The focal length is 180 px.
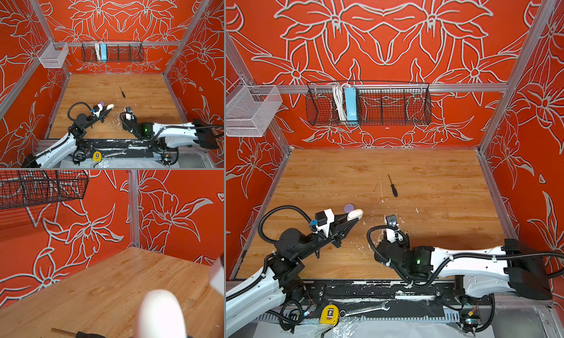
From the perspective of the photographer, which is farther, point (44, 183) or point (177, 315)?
point (44, 183)

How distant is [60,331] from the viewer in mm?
494

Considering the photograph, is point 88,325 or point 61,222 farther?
point 61,222

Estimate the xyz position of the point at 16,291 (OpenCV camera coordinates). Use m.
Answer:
(-0.283, 0.105, 0.673)

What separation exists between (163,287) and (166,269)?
0.12 m

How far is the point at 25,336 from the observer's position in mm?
503

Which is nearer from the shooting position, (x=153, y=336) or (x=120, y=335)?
(x=153, y=336)

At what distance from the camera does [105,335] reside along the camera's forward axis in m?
0.46

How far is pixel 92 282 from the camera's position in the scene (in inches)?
26.93

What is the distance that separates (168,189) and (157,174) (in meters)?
0.08

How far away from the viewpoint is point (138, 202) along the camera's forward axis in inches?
36.72

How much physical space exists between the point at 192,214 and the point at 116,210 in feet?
1.17

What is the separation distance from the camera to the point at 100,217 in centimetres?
83.6

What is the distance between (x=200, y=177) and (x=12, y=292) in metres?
0.75

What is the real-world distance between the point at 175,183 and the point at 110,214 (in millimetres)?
322

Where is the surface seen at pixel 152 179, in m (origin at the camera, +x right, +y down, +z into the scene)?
(0.193, -0.330, 0.829)

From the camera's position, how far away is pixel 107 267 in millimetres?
768

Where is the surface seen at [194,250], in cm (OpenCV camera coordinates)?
(37.6, -1.5, 77.7)

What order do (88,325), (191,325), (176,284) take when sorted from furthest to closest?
(176,284) → (88,325) → (191,325)

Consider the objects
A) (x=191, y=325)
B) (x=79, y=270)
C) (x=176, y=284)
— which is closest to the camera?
(x=191, y=325)

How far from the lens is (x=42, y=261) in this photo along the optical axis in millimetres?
710

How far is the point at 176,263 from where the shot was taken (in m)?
0.72

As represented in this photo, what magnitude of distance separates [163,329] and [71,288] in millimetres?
619
